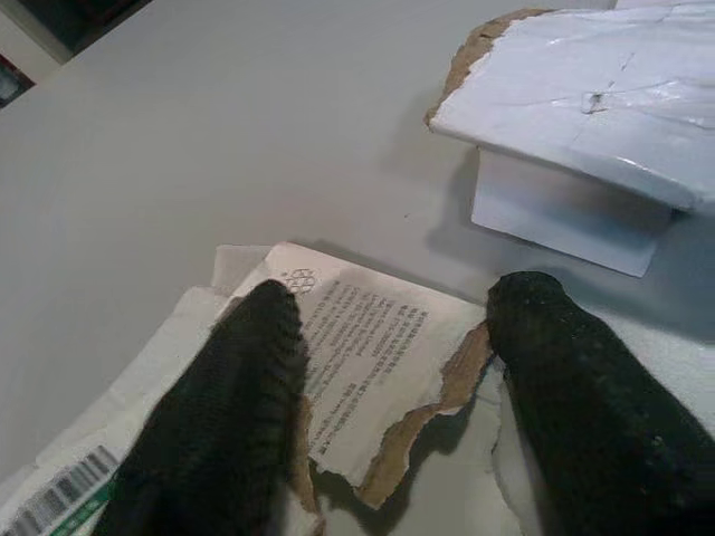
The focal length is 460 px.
### Which is nearer to the camera, would you say: point [585, 384] or the torn printed paper scrap seen at [373, 356]?
point [585, 384]

### Tell me the distance between the camera and point [562, 357]. (Unit: m)
0.074

### How far do you reckon point [562, 357] is from the torn printed paper scrap seen at [373, 356] (m)?
0.039

### Give me the depth of point [292, 508]. (Unit: m)
0.086

### Depth of point [439, 164] minus depth of point [294, 428] (m)?
0.041

### how far away is point [303, 507] from the camera in this shot
(Unit: m)
0.087

### Estimate depth: point [461, 392]. (Unit: m)
0.086

### Could you work out the distance between point [439, 164] and point [461, 392] (m)?
0.073

